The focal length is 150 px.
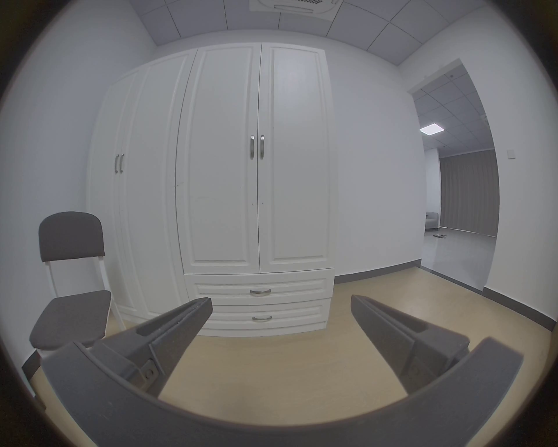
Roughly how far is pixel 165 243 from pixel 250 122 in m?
0.72

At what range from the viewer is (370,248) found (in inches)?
55.32

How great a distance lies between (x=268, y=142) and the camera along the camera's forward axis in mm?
652

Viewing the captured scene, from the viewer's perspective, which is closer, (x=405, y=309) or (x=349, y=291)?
(x=405, y=309)

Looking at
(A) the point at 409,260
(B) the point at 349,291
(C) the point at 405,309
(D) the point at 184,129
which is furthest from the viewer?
(A) the point at 409,260

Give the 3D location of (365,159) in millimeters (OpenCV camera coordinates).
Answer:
(844, -627, 1277)

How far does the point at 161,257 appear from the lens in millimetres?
655

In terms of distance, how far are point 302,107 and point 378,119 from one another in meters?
1.25

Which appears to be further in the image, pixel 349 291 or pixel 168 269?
pixel 349 291

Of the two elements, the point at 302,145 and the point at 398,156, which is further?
the point at 398,156

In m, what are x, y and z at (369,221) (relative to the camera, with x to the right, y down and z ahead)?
(0.902, -0.024, 1.363)

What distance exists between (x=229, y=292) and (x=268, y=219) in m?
0.43

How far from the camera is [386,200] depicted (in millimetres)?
1361

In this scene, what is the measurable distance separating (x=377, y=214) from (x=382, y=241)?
1.005 ft

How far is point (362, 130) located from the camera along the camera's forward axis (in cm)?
123.7

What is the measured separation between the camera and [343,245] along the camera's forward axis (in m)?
1.36

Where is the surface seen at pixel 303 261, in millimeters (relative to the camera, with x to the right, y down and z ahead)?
(123, 190, 743)

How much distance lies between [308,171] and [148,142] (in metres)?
0.84

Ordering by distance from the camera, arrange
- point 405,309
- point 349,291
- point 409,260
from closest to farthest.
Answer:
point 405,309
point 349,291
point 409,260

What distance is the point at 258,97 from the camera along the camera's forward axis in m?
0.61

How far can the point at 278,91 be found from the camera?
2.026ft

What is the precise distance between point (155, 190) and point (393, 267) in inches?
89.32

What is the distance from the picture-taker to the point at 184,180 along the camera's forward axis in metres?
0.63
